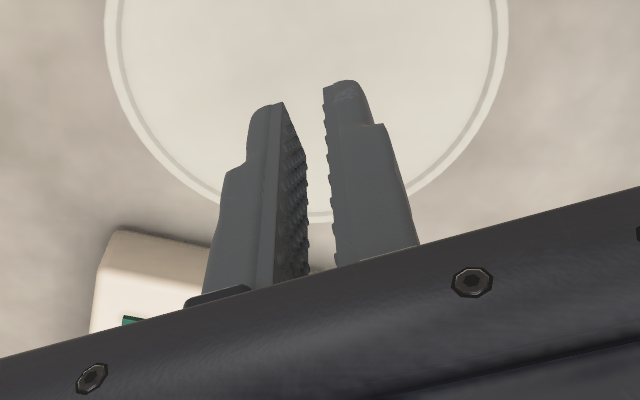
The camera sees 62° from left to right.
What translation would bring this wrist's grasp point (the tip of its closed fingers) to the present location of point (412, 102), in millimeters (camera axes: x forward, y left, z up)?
(85, -44, 22)

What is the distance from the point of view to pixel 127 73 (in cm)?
22.5

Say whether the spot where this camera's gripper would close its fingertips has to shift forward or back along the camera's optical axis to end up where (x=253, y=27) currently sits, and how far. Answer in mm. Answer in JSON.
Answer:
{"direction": "forward", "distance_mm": 61}

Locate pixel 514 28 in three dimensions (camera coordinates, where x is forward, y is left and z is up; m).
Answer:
(0.342, -0.126, 0.111)

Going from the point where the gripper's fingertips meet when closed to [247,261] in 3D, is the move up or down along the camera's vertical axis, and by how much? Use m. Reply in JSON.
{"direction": "down", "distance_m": 0.034}

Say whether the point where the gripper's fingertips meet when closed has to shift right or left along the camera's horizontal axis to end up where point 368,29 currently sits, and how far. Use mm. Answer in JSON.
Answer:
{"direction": "right", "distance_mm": 22}

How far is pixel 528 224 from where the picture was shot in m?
0.07

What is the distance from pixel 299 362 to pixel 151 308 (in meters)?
0.37

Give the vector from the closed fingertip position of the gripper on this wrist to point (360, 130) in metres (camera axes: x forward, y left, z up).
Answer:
(-0.034, -0.011, -0.007)

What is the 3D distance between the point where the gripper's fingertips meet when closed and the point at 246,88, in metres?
0.09

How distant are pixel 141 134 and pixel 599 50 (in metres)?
0.30

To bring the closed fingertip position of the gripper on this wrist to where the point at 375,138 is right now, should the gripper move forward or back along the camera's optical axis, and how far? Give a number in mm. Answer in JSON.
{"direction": "back", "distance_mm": 38}

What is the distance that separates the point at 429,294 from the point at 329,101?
3.39 inches

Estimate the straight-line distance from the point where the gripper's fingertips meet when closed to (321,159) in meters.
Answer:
0.10

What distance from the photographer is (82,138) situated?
1.235 feet

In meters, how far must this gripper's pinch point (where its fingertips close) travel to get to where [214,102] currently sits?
0.10

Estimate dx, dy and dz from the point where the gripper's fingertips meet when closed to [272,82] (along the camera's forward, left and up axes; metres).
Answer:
(0.076, 0.019, 0.029)

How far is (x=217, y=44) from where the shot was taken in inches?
8.64

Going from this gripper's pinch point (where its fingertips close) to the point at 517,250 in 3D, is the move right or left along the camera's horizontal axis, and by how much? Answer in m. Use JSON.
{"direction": "right", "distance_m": 0.025}

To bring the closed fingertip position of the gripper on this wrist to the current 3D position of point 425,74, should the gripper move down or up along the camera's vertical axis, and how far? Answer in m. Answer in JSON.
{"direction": "up", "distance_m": 0.032}
